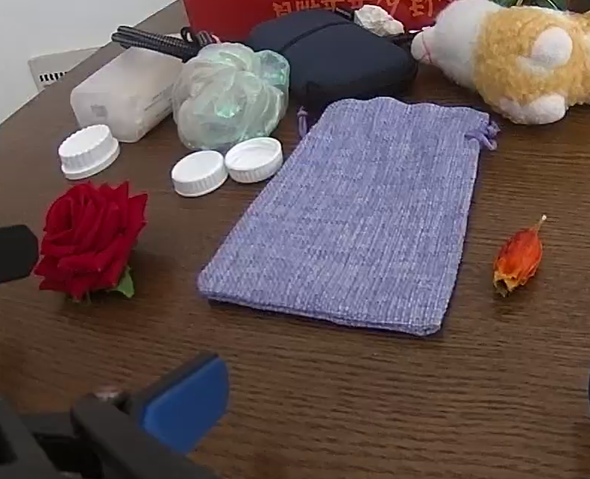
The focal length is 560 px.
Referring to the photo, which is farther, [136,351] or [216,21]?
[216,21]

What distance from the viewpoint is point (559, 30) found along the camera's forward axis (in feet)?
0.733

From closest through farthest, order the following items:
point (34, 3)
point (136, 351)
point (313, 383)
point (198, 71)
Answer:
1. point (313, 383)
2. point (136, 351)
3. point (198, 71)
4. point (34, 3)

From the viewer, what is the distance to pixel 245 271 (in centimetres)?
21.2

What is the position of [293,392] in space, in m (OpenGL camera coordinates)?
(-0.002, -0.049, -0.175)

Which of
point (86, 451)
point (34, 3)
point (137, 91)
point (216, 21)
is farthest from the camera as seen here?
point (34, 3)

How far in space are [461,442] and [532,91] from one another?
0.559 feet

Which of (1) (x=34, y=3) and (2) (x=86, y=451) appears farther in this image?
(1) (x=34, y=3)

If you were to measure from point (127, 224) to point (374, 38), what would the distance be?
187mm

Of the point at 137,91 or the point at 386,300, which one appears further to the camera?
the point at 137,91

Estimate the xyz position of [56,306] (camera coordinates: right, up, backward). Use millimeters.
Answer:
(-111, -30, -237)

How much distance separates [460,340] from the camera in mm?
174

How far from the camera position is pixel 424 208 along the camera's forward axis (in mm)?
222

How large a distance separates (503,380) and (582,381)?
25mm

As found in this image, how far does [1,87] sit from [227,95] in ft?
4.606

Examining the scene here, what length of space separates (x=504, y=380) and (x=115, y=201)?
0.170 metres

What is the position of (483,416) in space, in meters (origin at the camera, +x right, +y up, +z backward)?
(0.054, -0.053, -0.151)

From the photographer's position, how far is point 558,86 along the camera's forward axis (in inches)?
9.27

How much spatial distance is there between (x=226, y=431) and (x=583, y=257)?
142 mm

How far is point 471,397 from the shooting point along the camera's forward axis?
6.19 inches

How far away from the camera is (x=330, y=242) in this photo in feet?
0.720

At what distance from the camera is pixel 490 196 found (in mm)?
226

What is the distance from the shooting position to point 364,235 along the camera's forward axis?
0.220m
